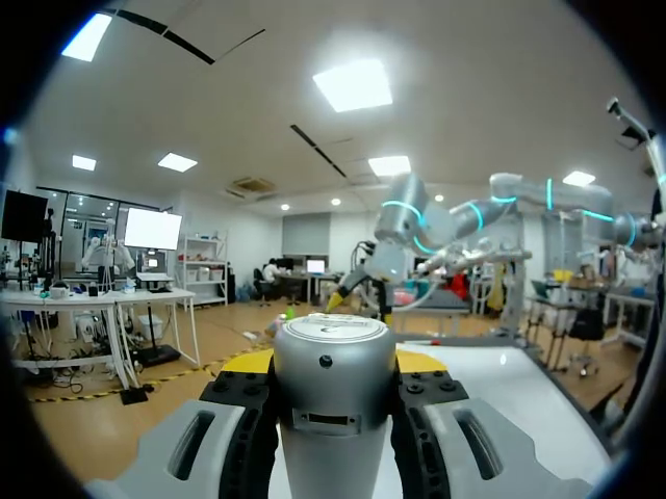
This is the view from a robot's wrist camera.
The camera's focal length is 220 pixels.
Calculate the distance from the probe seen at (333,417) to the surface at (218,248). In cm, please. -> 549.5 cm
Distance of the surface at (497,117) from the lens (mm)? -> 1555 mm
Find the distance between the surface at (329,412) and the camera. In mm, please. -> 72 mm
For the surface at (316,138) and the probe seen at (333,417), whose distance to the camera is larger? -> The surface at (316,138)
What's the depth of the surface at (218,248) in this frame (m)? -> 4.746 m
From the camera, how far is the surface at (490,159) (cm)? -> 245.6 cm
